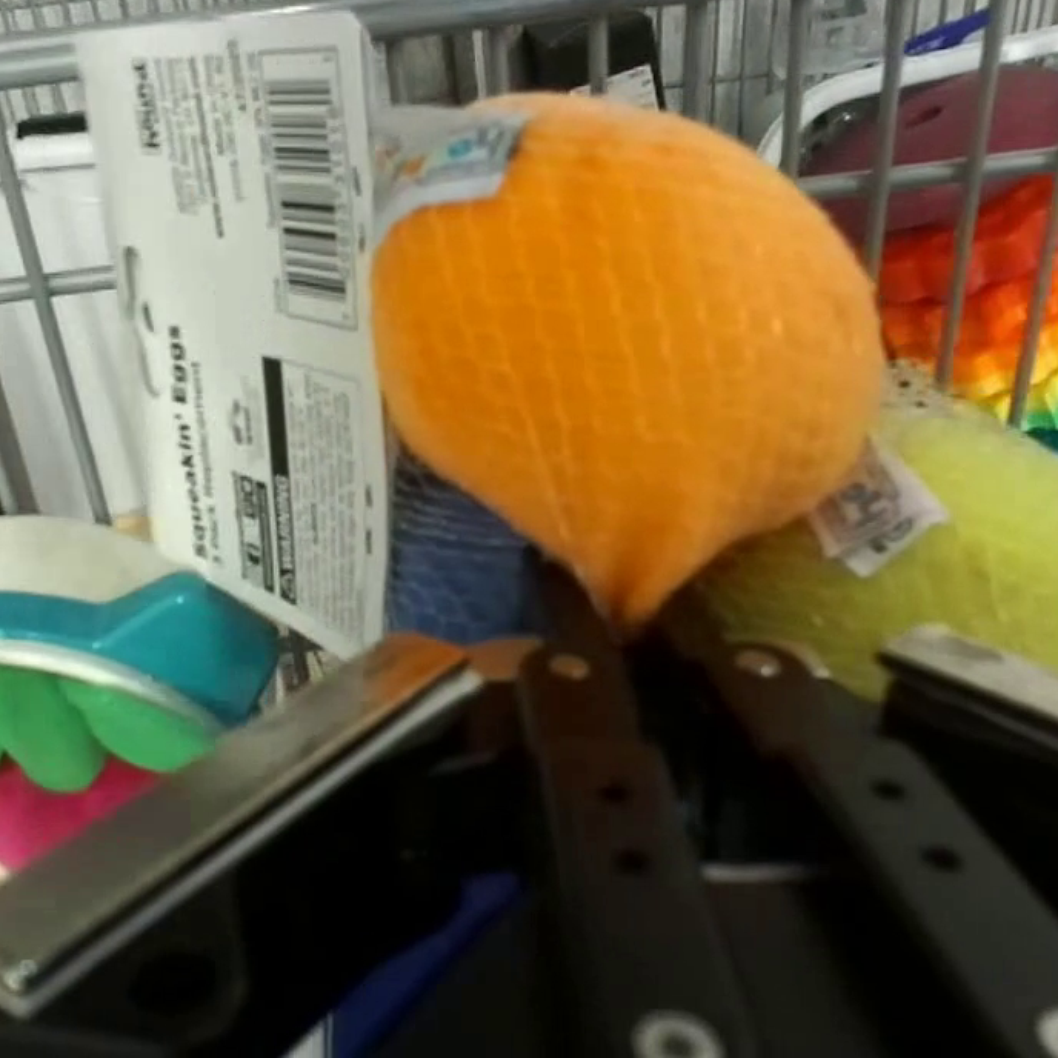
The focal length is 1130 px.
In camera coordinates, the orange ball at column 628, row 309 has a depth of 5.5 inches.
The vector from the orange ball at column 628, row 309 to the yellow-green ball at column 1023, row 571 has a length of 2.6 inches.
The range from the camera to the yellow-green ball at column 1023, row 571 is 5.9 inches.
